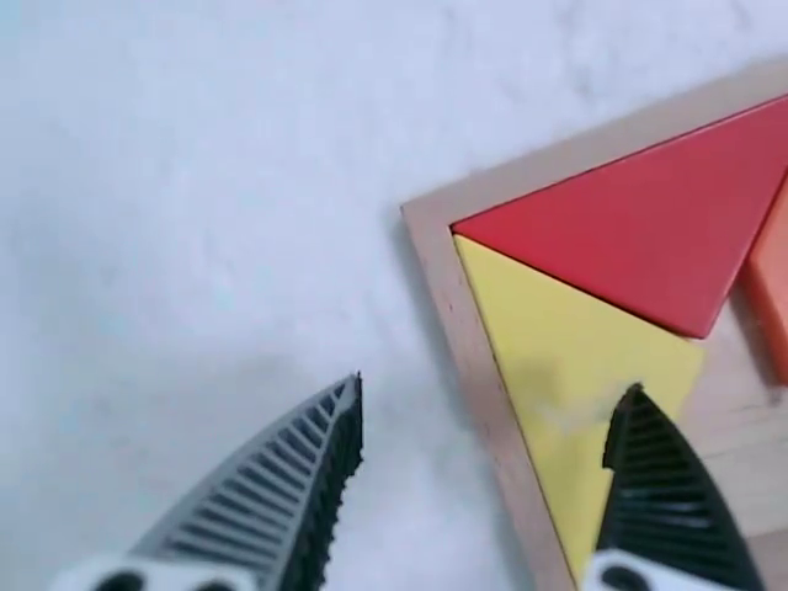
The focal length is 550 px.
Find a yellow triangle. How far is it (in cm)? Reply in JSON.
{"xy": [579, 357], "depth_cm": 13.7}
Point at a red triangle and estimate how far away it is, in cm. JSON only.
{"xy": [628, 235], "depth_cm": 13.5}
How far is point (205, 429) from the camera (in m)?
0.157
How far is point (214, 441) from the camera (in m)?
0.157
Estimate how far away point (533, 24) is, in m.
0.148
